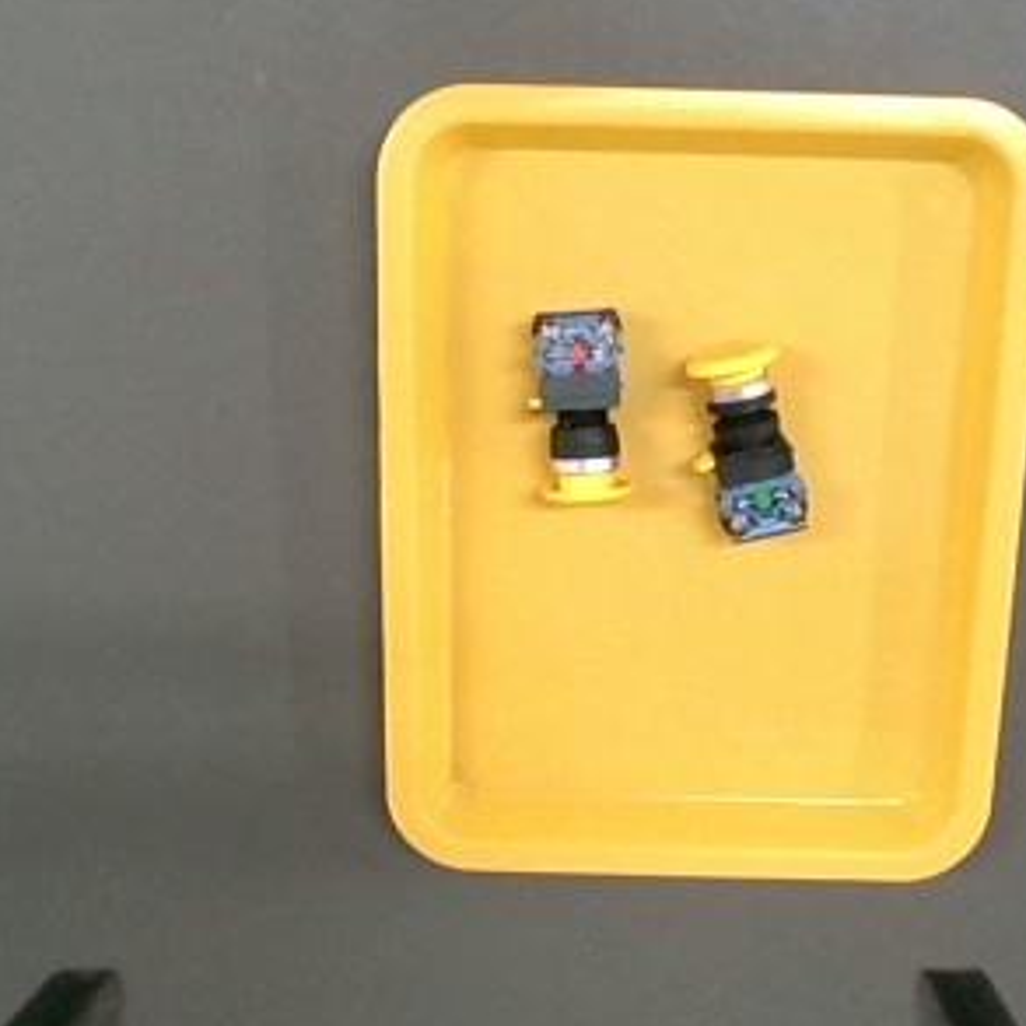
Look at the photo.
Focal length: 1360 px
Looking at the yellow tray near (625, 691), how wide is it? Use inches. A rough figure will do.
Answer:
10 inches
